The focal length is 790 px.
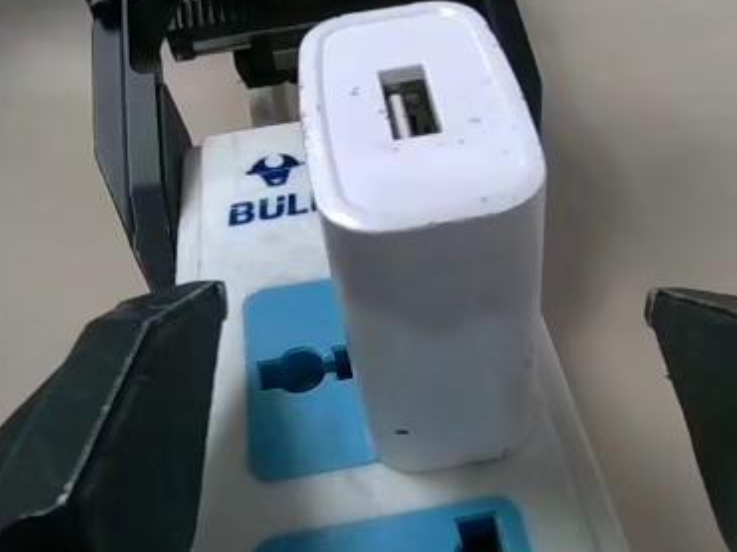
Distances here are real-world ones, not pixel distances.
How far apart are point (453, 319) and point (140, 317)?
1.31 inches

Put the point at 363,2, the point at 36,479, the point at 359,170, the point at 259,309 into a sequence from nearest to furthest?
the point at 36,479 → the point at 359,170 → the point at 259,309 → the point at 363,2

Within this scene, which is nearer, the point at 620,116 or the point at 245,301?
the point at 245,301

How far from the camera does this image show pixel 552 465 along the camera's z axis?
0.101 meters

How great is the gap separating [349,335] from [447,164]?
2.3 centimetres

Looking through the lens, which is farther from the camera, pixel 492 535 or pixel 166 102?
pixel 166 102

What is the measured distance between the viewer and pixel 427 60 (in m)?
0.094

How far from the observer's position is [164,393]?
79 millimetres

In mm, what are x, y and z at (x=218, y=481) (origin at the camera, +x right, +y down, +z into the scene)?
(-19, 26, 101)

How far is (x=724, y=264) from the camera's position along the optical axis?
6.26 inches

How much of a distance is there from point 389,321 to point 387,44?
36 millimetres

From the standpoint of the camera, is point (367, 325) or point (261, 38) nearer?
point (367, 325)

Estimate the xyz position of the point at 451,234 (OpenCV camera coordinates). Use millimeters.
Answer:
(8, -4, 78)

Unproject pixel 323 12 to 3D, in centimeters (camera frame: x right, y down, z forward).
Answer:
(-0.9, -5.4, 16.0)

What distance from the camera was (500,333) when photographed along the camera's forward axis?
88 mm

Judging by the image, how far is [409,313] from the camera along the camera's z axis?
85 millimetres

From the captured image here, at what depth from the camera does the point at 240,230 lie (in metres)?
0.135

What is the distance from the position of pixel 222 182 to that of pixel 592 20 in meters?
0.136

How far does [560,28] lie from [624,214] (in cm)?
7.7

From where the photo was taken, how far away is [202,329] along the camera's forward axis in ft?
0.314

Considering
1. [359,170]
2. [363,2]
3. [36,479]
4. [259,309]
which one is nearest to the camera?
[36,479]

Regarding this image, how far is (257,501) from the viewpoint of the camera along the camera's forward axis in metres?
0.099

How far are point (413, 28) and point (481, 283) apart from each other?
3.7 cm
